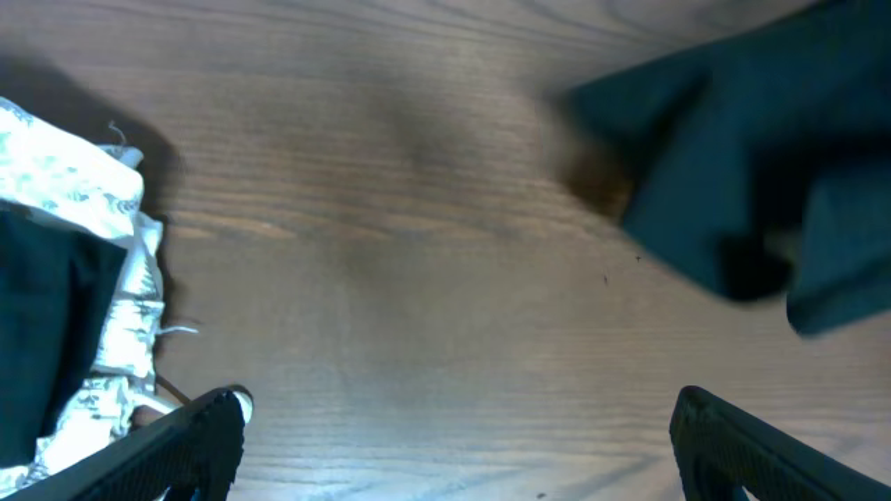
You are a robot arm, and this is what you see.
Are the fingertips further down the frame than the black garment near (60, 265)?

Yes.

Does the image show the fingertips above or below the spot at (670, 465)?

The fingertips appear above the spot at (670, 465) in the image.

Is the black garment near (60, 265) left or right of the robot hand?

Left, I think.

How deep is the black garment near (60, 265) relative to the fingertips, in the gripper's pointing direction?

5.5 inches.

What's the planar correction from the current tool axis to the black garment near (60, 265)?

The gripper should go 8.2 inches to the left and 1.6 inches down.

